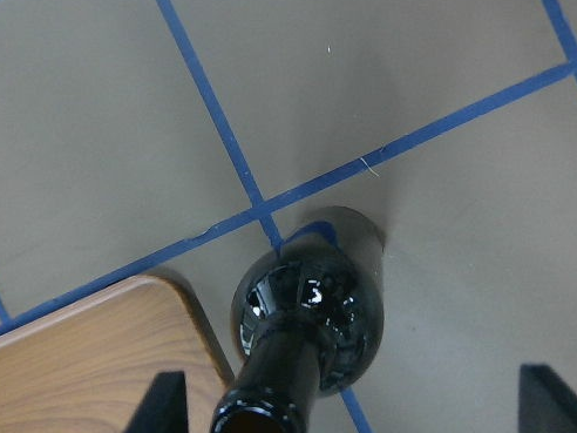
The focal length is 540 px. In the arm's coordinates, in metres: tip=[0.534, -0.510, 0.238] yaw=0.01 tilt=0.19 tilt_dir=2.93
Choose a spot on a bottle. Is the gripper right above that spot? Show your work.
Bottle: pixel (311, 320)
Spot straight below the gripper: (372, 294)
Offset right in the image ≈ -0.023 m
Offset up in the image ≈ -0.004 m
Image right, in the arm's axes = (cos(yaw), sin(yaw)) = (cos(0.01), sin(0.01)) = (1.000, 0.010)
Image up, in the arm's axes = (-sin(yaw), cos(yaw)) = (-0.010, 1.000)
Move = offset right * image right + offset up * image up = -0.023 * (1.000, 0.010) + (-0.004) * (-0.010, 1.000) = (-0.023, -0.004) m
Goal = tip + move = (0.534, -0.510) + (-0.023, -0.004) = (0.511, -0.514) m
Length of the move = sqrt((-0.023)^2 + (-0.004)^2) = 0.023 m
Lined up (within 0.02 m)? 0.023 >= 0.02, so no
